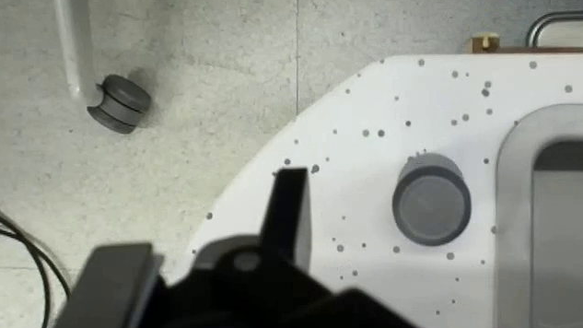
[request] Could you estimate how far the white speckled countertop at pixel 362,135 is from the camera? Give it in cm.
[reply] Its depth is about 28.8 centimetres.
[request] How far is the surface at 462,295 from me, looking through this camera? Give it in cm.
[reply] 28.6 centimetres from the camera.
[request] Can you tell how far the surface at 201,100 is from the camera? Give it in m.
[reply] Estimated at 0.900 metres.
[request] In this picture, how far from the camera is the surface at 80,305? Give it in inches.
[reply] Roughly 4.1 inches.
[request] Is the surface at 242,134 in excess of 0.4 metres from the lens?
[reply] yes
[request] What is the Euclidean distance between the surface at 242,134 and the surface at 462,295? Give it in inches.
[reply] Close to 24.8 inches.
